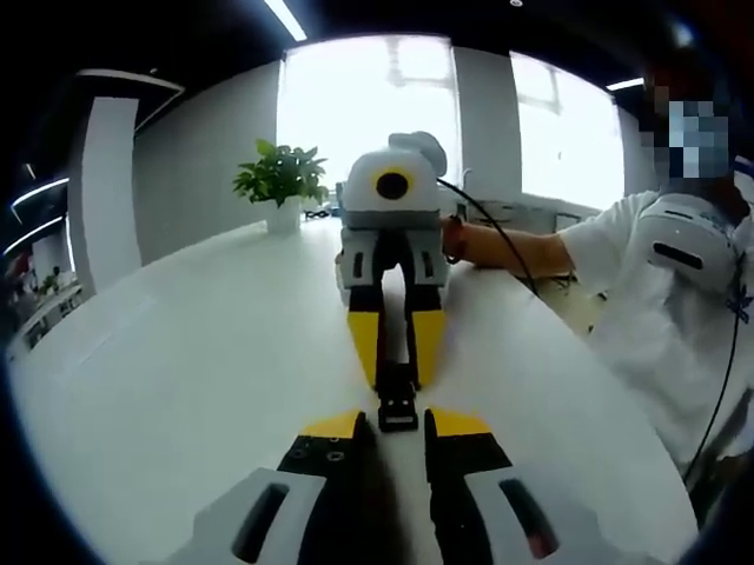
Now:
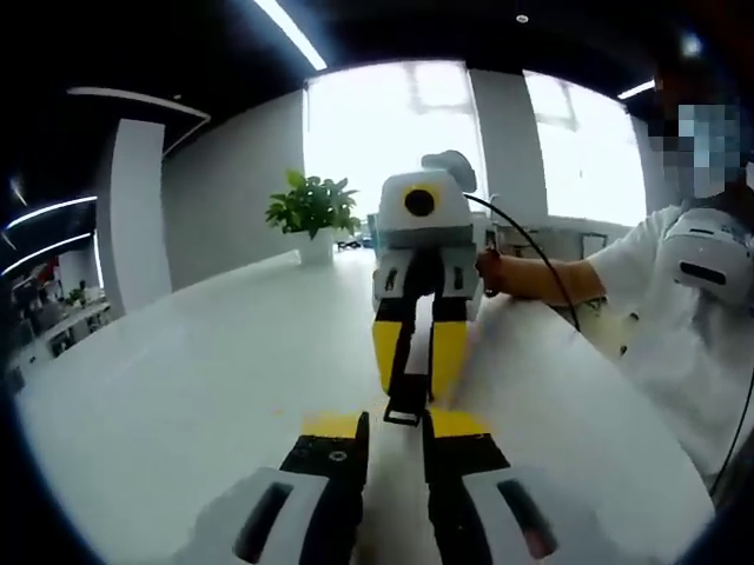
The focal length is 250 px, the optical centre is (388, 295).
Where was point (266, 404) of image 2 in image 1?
[222, 368]
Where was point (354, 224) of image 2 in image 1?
[322, 193]
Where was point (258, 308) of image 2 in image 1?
[222, 277]
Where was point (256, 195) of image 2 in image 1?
[226, 167]
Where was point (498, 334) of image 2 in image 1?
[459, 300]
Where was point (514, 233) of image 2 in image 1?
[486, 208]
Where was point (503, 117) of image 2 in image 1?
[484, 94]
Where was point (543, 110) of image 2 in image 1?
[527, 91]
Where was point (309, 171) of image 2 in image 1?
[280, 141]
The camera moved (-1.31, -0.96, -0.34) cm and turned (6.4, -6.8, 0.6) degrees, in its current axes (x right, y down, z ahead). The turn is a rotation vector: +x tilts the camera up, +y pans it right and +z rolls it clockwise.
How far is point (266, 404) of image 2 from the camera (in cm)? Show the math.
Match in image 1: (222, 368)
Lens distortion: too large to triangulate
Depth ≈ 16.5 cm
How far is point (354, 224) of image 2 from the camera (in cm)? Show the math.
Match in image 1: (322, 193)
Lens distortion: too large to triangulate
Depth ≈ 94.9 cm
